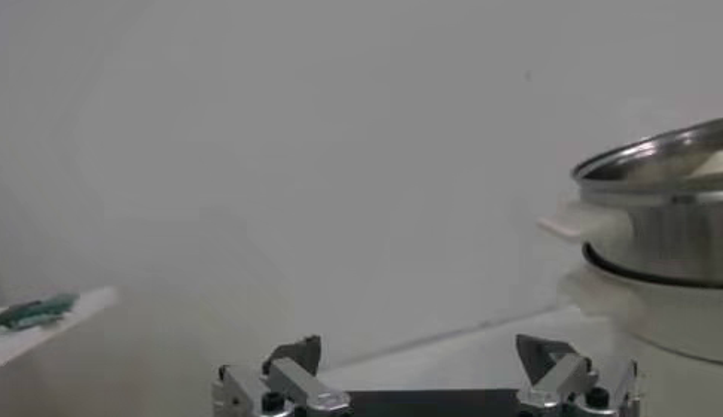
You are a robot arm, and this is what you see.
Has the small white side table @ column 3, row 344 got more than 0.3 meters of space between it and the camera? Yes.
